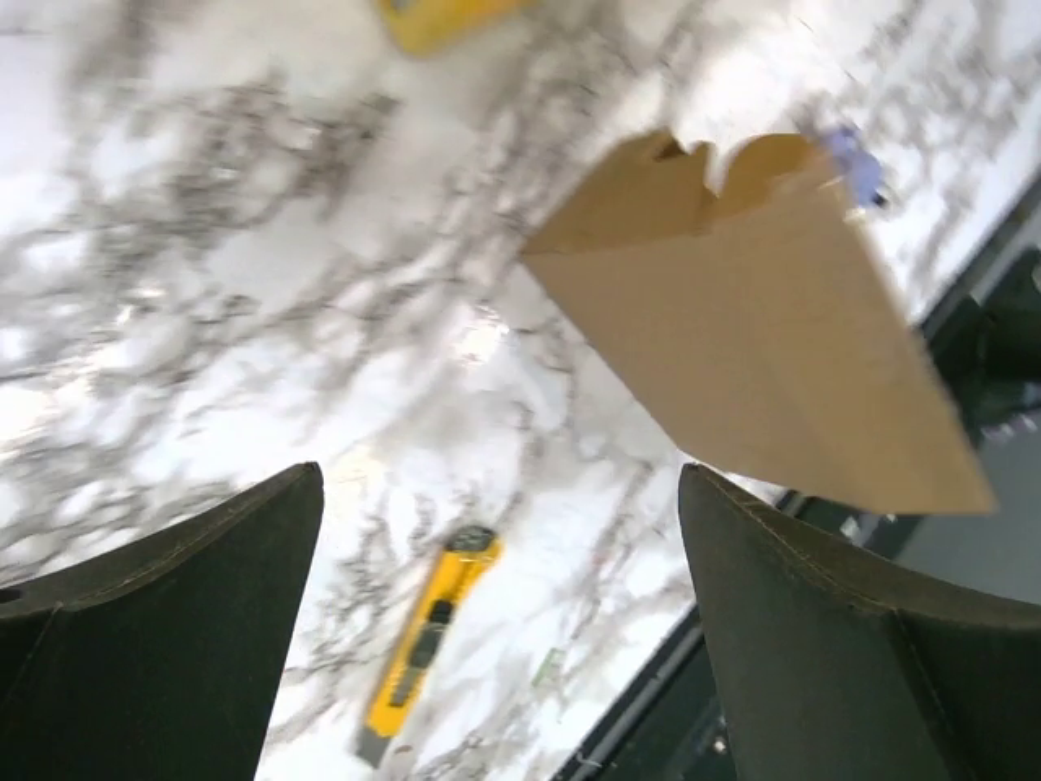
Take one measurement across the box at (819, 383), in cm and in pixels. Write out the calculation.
Real size ~ 24.2 cm
Opposite edges: (622, 145), (926, 512)
Apparent size = sqrt((926 - 622)**2 + (512 - 145)**2) = 477 px
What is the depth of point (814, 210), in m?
0.214
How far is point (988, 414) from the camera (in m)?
0.585
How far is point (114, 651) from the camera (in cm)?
7.5
